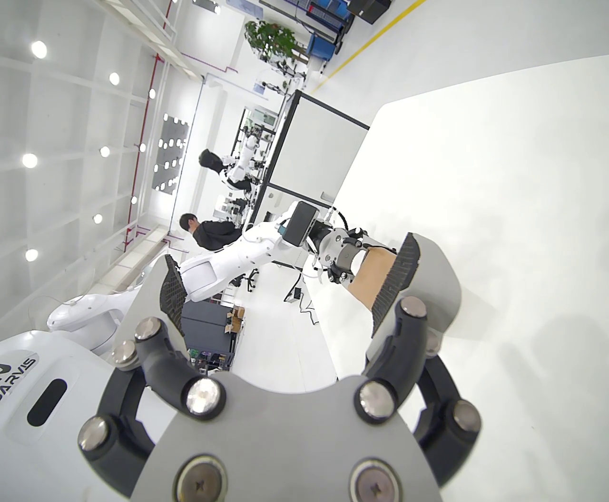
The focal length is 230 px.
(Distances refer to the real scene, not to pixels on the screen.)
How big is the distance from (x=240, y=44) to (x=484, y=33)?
17.242ft

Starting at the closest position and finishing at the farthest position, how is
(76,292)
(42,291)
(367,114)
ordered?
(367,114), (42,291), (76,292)

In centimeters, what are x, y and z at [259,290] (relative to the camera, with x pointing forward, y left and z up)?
(427.8, 65.3, -92.6)

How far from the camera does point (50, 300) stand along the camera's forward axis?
150.97 inches

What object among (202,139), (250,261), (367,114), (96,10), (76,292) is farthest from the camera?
(202,139)

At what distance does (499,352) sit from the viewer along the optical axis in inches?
8.81

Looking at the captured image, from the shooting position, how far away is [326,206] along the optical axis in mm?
1072

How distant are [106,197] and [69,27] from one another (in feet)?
9.129

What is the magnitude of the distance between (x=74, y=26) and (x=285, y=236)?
4666mm

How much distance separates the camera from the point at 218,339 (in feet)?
13.985

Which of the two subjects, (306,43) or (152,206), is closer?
(306,43)

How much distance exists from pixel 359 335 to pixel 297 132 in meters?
0.788

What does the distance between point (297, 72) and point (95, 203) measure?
16.041 feet

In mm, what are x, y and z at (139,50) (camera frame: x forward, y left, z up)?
(3921, 2788, 3463)

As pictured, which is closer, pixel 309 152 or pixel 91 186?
pixel 309 152

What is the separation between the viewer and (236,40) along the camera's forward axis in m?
4.761

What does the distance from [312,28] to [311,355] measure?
17.125ft

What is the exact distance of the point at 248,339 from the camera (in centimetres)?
393.4

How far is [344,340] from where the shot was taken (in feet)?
1.590

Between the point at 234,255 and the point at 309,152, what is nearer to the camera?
the point at 234,255

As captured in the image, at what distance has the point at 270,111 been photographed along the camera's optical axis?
5.438m

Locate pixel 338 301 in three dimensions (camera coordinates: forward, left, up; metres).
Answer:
(0.554, -0.107, -0.148)

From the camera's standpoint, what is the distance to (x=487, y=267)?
0.867 feet
